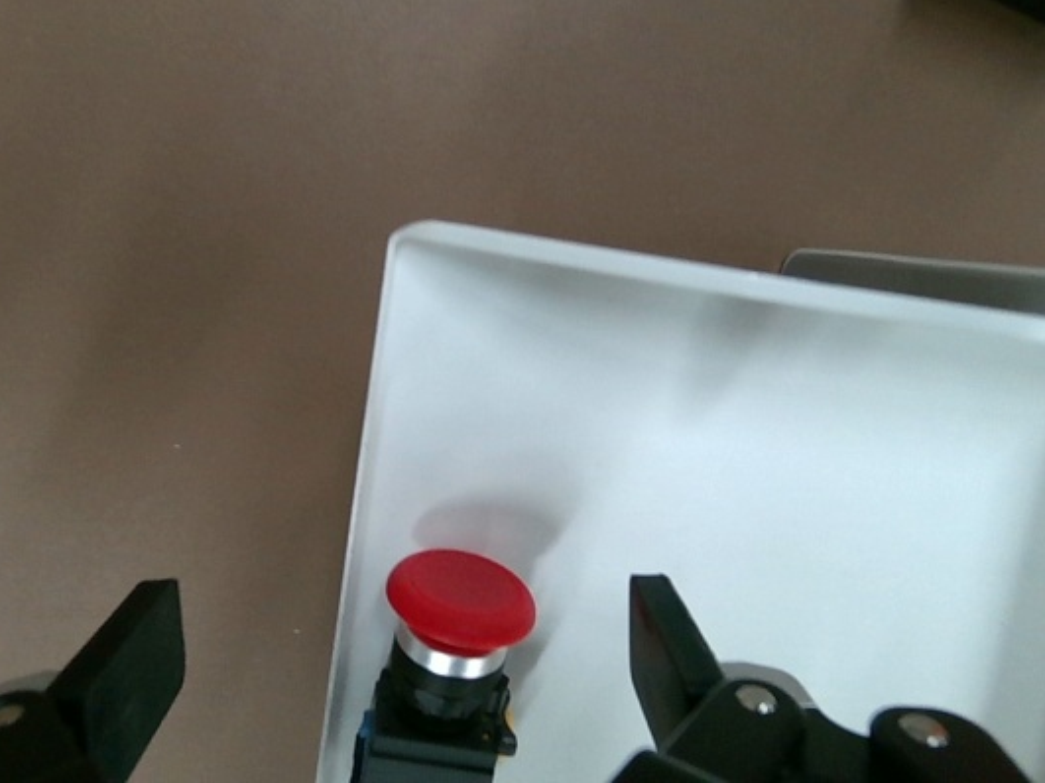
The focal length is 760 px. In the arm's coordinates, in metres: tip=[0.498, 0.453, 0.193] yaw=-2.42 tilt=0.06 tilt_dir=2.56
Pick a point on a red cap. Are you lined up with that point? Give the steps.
Red cap: at (461, 601)
Spot straight below the gripper: (411, 509)
Offset right in the image ≈ 0.013 m
Offset up in the image ≈ -0.015 m
Image right, in the arm's axes = (cos(yaw), sin(yaw)) = (cos(-2.42), sin(-2.42)) = (-0.751, -0.661)
Image up, in the arm's axes = (-sin(yaw), cos(yaw)) = (0.661, -0.751)
Move = offset right * image right + offset up * image up = 0.013 * (-0.751, -0.661) + (-0.015) * (0.661, -0.751) = (-0.020, 0.003) m
Goal = tip + move = (0.498, 0.453) + (-0.020, 0.003) = (0.478, 0.456) m
Distance to move = sqrt((-0.020)^2 + 0.003^2) = 0.02022 m
Lined up (within 0.02 m)? 0.02022 >= 0.02, so no
